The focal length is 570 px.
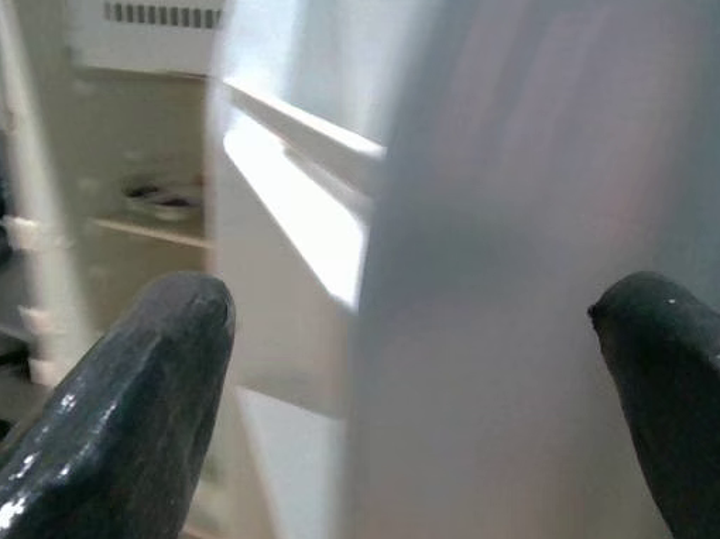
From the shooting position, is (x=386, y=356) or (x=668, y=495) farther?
(x=386, y=356)

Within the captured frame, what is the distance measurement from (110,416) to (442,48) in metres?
0.081

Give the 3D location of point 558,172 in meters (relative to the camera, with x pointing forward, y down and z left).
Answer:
(0.108, -0.019, -0.038)

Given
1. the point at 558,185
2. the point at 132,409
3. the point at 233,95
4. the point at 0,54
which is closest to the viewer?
the point at 132,409

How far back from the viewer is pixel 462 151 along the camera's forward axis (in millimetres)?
108

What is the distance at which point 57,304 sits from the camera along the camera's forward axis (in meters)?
0.793

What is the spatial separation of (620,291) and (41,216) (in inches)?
31.46

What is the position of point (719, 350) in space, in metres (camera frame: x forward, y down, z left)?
(0.070, 0.010, -0.045)

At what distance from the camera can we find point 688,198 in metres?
0.111

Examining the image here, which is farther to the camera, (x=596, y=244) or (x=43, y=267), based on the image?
(x=43, y=267)

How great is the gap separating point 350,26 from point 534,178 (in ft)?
1.022

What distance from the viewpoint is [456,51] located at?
10.3cm

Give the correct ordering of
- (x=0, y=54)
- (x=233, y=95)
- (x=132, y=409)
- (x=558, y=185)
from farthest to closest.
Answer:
(x=0, y=54) > (x=233, y=95) > (x=558, y=185) > (x=132, y=409)

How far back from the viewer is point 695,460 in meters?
0.073

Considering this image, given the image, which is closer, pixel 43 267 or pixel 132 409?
pixel 132 409

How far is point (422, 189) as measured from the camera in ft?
0.361

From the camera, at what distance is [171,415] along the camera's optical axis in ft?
0.239

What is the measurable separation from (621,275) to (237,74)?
1.207 ft

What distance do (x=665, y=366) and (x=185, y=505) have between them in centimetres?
7.1

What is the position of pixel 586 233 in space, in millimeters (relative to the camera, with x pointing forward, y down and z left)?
(111, -7, -44)

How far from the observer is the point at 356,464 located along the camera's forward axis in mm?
123

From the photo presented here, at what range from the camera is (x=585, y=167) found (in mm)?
108

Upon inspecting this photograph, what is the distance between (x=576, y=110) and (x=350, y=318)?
0.059 m
